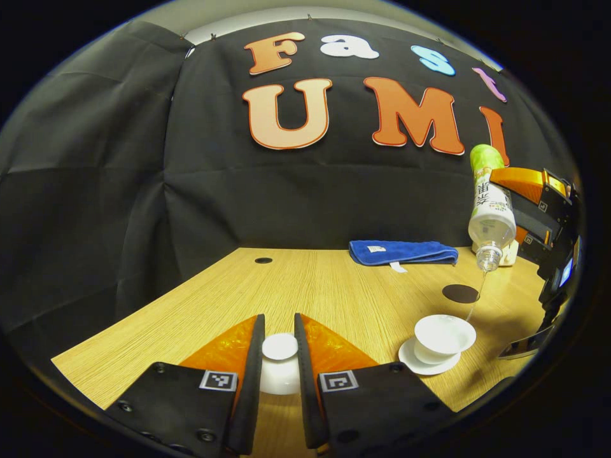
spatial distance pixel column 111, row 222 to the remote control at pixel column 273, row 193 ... Not in this picture
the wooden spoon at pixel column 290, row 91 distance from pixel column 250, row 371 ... Not in this picture
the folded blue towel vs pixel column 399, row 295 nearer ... Pixel column 399, row 295
